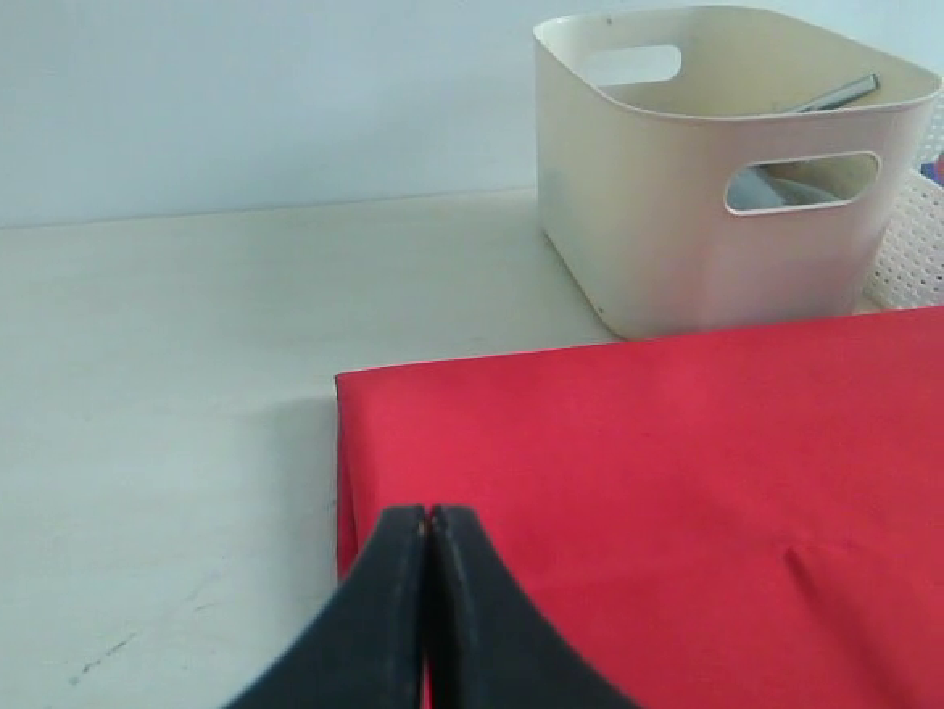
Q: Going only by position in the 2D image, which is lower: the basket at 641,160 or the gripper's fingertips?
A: the gripper's fingertips
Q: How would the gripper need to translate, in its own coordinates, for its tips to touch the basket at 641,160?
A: 0.109 metres to the right; 0.020 metres up; 0.315 metres forward
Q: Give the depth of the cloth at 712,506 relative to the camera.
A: around 0.355 metres
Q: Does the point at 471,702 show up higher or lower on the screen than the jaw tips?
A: lower
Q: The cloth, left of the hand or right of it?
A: right
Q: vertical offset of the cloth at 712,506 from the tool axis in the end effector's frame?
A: 0.117 metres down
